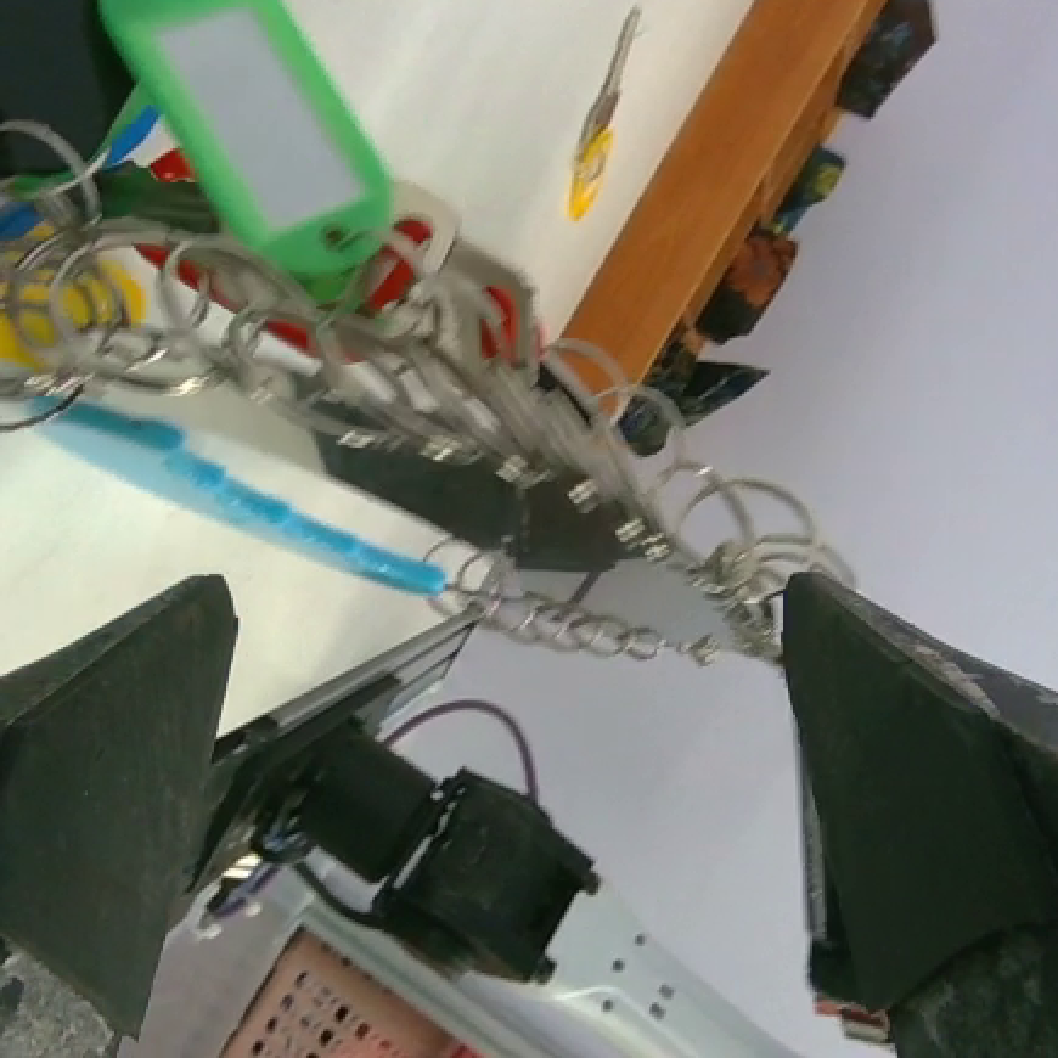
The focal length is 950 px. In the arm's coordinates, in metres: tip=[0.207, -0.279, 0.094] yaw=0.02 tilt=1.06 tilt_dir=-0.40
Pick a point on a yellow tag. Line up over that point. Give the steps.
Yellow tag: pixel (589, 169)
Where the gripper would land: (72, 336)
Error right in the image ≈ 0.190 m
Error up in the image ≈ -0.167 m (measured parallel to the ground, though from here the point appears above the landing spot)
Image right, in the arm's axes = (cos(yaw), sin(yaw)) = (cos(0.02), sin(0.02)) = (1.000, 0.020)
Image up, in the arm's axes = (-sin(yaw), cos(yaw)) = (-0.020, 1.000)
Move = error right * image right + error up * image up = 0.190 * (1.000, 0.020) + (-0.167) * (-0.020, 1.000) = (0.193, -0.163) m
Target = tip + move = (0.207, -0.279) + (0.193, -0.163) = (0.400, -0.442) m
Length of the move = sqrt(0.193^2 + (-0.163)^2) = 0.253 m
Lined up before the move (within 0.02 m)? 0.253 >= 0.02, so no
